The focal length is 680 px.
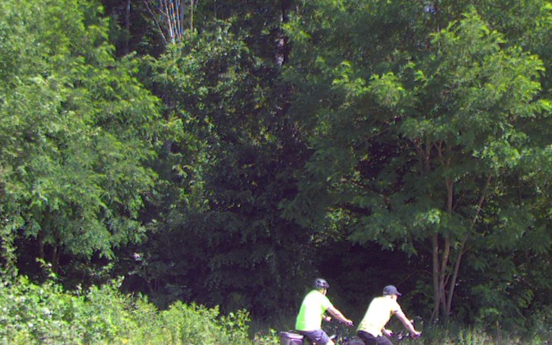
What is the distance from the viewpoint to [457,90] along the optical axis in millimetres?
13868

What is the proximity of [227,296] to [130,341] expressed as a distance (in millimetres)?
6721

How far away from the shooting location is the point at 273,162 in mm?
18432

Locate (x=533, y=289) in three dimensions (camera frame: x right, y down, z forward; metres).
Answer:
(7.00, 3.12, 19.25)

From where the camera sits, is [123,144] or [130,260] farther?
[130,260]

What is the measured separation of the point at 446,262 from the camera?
17.6 meters

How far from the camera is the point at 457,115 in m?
13.4

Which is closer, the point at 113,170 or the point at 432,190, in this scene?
the point at 432,190

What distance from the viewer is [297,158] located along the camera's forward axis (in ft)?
61.3

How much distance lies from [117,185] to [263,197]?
405 centimetres

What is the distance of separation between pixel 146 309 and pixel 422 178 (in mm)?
6813

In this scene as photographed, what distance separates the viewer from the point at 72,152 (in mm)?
17436

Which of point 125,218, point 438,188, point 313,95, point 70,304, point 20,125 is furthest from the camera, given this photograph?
point 125,218

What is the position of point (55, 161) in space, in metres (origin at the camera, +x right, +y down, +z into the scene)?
(-6.00, -0.32, 17.94)

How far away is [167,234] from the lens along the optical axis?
72.9 feet

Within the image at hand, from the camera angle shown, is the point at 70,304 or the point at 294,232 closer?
the point at 70,304

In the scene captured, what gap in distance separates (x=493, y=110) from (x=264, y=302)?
7221 millimetres

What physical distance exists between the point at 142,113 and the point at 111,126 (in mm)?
1213

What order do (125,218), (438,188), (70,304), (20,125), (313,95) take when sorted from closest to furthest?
(20,125) → (70,304) → (313,95) → (438,188) → (125,218)

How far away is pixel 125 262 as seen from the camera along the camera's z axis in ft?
66.6

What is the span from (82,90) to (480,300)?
11.5 m

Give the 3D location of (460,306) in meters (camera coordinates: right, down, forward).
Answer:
(4.75, 3.37, 18.04)

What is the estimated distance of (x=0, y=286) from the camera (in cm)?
1139
